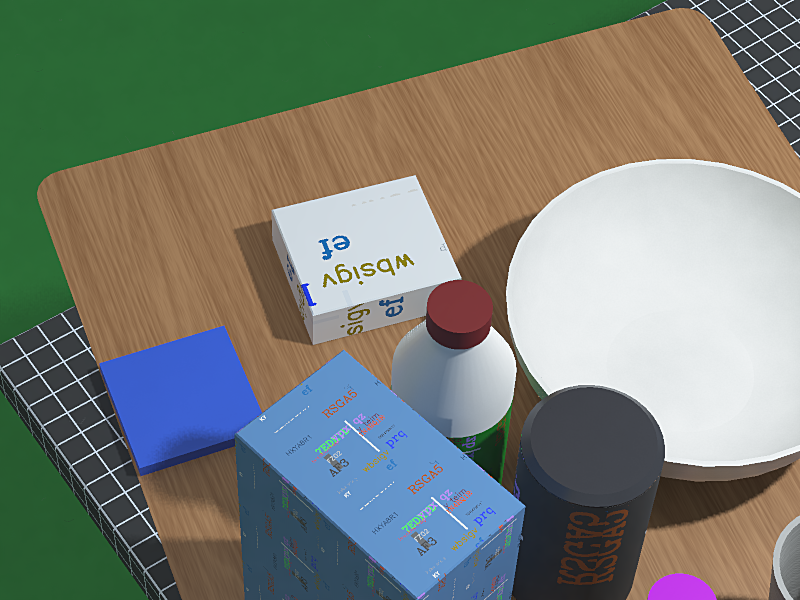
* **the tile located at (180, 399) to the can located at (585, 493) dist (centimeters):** 25.7
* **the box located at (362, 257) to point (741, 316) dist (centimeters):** 21.0
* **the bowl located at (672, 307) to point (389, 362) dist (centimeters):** 16.0
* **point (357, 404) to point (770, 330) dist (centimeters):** 32.0
